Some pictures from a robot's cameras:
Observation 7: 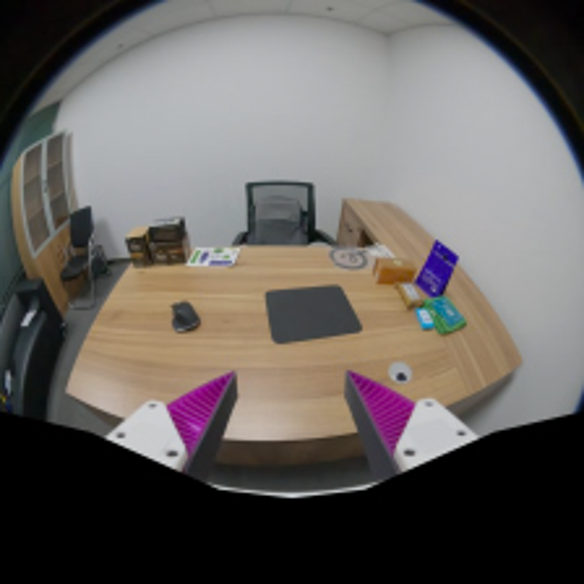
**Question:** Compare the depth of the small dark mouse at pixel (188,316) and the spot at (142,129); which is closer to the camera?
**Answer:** the small dark mouse at pixel (188,316)

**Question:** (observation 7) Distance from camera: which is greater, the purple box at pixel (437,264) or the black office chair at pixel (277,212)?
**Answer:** the black office chair

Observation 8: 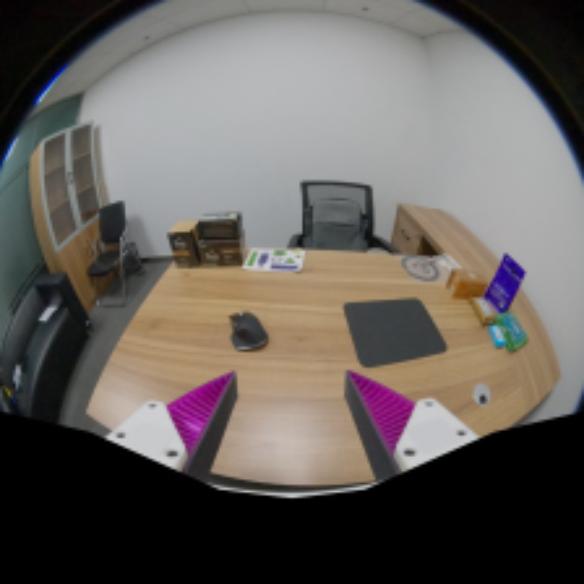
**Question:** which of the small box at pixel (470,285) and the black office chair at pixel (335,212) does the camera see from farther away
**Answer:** the black office chair

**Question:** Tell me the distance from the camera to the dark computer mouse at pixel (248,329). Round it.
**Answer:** around 50 centimetres

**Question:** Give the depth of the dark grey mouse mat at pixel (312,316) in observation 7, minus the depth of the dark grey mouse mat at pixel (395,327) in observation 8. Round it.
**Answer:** 11 centimetres

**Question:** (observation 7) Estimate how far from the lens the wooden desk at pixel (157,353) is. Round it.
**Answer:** around 51 centimetres

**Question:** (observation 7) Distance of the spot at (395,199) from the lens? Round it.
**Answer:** around 166 centimetres

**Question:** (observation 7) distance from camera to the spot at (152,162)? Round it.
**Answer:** around 151 centimetres

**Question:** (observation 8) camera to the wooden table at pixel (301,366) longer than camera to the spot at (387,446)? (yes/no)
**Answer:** yes

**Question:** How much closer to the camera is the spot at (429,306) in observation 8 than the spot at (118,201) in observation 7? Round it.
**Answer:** 106 centimetres

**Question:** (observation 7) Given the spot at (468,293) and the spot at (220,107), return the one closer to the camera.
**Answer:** the spot at (468,293)

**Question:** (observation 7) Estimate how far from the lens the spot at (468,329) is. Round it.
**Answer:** around 63 centimetres

